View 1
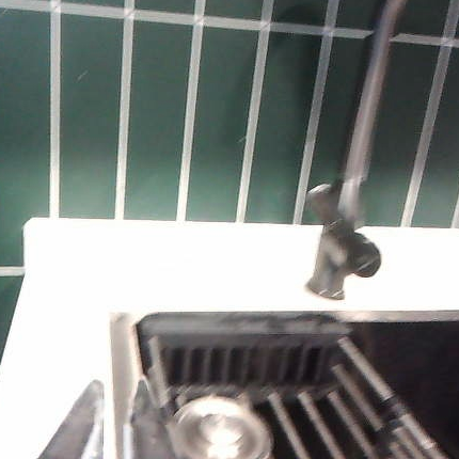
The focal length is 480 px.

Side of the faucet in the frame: right.
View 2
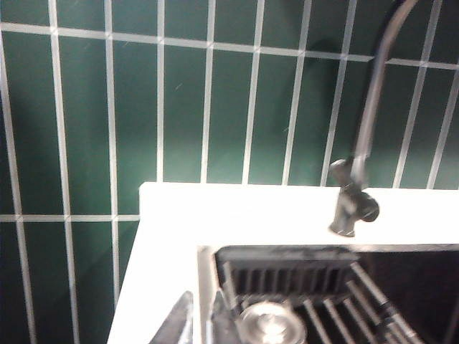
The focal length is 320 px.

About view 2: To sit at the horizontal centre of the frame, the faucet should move left.
